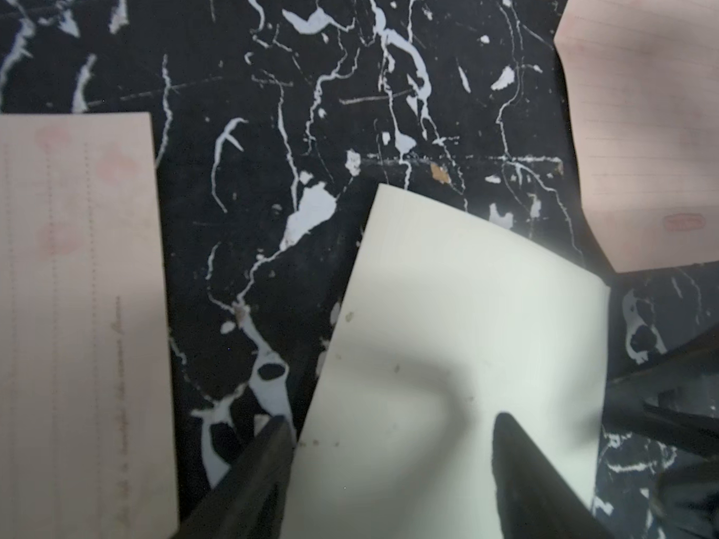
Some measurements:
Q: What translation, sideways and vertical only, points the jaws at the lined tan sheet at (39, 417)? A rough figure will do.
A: Left by 8 centimeters; up by 2 centimeters
